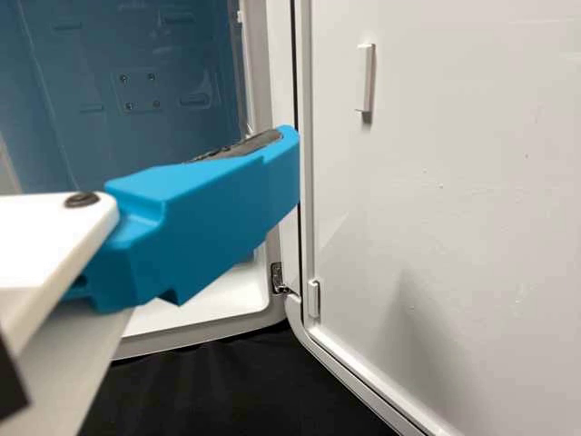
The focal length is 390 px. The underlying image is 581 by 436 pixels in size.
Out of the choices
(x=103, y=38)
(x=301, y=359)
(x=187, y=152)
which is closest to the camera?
(x=301, y=359)

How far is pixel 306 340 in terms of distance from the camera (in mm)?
352

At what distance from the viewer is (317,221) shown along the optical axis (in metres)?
0.29

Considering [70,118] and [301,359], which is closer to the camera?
[301,359]

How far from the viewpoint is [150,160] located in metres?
0.48

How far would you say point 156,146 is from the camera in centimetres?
47.3

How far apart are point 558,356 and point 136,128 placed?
1.438ft

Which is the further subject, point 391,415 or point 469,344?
point 391,415

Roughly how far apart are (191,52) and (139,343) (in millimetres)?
304

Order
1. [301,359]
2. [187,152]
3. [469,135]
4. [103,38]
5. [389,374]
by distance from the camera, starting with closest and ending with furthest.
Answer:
1. [469,135]
2. [389,374]
3. [301,359]
4. [103,38]
5. [187,152]

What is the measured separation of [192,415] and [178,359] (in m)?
0.06

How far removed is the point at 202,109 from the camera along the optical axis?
0.47 m

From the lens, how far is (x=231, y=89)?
18.08 inches

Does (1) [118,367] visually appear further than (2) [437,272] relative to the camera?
Yes

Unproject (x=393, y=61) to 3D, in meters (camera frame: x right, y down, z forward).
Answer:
(0.053, -0.079, 0.199)

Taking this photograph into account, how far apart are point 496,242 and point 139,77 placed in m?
0.39

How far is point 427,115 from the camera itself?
0.19m

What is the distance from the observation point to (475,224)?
19.1 centimetres

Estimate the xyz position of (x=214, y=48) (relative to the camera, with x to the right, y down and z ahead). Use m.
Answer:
(-0.079, -0.185, 0.434)

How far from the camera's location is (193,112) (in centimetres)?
46.4

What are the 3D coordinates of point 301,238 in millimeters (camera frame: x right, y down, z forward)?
(12, 15, 307)

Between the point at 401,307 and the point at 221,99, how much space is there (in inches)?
12.82

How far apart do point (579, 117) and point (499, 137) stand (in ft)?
0.10
